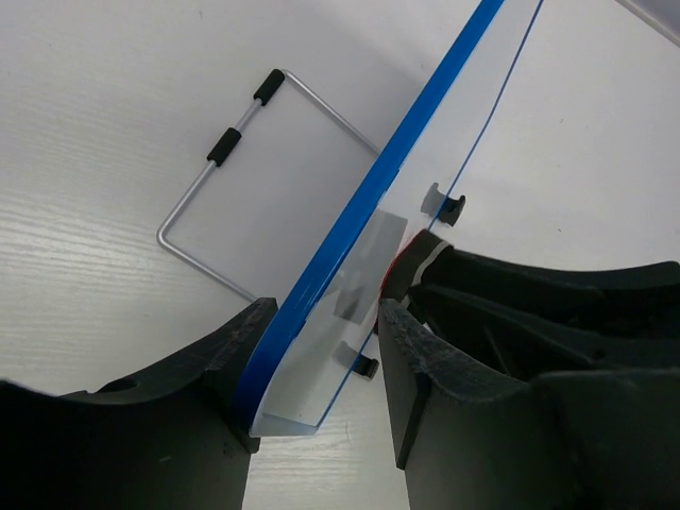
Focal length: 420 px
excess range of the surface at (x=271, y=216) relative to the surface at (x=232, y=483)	191 mm
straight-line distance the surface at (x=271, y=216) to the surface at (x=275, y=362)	203 mm
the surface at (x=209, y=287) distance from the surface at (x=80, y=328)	74 mm
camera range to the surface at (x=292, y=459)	276 mm
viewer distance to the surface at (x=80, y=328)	230 mm
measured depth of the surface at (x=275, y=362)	93 mm
